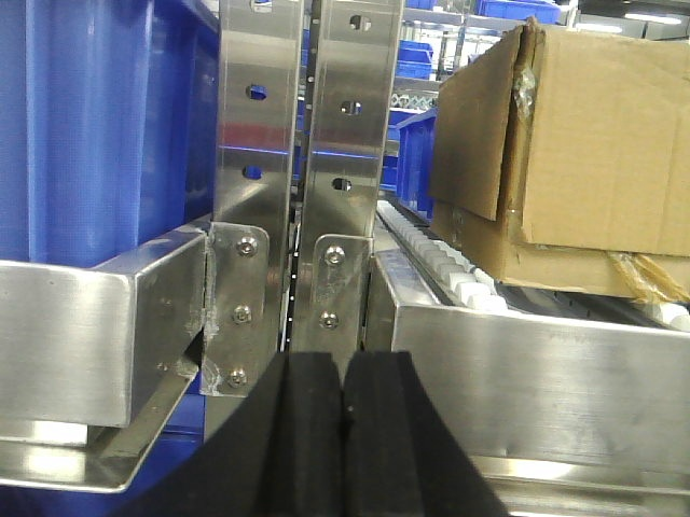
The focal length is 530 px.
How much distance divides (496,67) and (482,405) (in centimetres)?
23.7

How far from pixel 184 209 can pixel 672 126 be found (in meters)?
0.374

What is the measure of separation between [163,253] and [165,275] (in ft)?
0.069

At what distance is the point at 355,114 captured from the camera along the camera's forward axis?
337 mm

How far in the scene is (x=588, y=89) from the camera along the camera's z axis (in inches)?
15.47

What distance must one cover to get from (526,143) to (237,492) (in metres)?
0.372

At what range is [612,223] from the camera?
0.380 m

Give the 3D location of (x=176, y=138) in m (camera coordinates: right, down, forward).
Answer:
(-0.110, -0.068, 0.377)

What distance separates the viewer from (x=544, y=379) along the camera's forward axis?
0.251 meters

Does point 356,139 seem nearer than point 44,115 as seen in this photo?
No

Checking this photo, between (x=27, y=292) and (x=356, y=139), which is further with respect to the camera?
(x=356, y=139)

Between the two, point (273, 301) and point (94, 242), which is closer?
point (94, 242)

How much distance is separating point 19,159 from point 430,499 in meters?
0.255

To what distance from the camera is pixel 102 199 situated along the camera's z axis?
28.2 centimetres

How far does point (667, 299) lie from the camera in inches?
13.13

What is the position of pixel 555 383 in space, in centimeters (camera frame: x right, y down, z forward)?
(10.4, 7.0, 25.1)

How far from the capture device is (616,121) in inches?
15.57

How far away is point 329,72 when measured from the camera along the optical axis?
0.327m

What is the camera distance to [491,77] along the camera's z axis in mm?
369

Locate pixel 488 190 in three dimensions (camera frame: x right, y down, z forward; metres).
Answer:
(0.114, -0.032, 0.392)

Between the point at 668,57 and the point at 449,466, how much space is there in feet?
1.407
